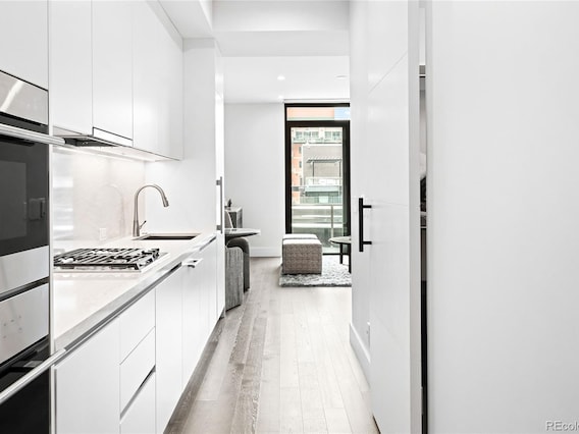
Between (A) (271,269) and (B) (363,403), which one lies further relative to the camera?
(A) (271,269)

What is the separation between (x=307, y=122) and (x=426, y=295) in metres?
7.47

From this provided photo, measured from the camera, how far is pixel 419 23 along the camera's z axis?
1.82 m

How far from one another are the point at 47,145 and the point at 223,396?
2134 mm

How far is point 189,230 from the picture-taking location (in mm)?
4157

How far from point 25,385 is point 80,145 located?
5.83 feet

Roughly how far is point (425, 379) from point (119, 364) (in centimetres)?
110

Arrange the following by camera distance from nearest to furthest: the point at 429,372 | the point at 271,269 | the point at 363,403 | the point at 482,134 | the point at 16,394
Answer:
the point at 16,394 < the point at 482,134 < the point at 429,372 < the point at 363,403 < the point at 271,269

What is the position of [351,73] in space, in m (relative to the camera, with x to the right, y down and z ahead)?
(0.48, -1.11, 3.93)

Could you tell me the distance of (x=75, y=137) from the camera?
220cm

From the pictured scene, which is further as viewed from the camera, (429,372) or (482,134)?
(429,372)

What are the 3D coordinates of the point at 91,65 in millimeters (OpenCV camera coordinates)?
(-816, -623, 2073)

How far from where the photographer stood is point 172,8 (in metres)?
3.44

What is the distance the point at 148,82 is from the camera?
3065 millimetres

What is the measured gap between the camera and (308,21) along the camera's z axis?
402 centimetres

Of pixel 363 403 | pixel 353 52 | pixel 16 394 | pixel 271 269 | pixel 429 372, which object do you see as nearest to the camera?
pixel 16 394

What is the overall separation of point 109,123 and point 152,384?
1.18 meters

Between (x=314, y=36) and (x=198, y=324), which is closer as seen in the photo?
(x=198, y=324)

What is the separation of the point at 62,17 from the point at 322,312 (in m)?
3.76

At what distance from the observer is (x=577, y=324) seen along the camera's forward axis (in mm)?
925

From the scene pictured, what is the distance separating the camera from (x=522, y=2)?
1099mm

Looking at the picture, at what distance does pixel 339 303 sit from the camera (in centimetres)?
537

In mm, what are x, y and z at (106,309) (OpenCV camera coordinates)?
(-555, 280, 1527)
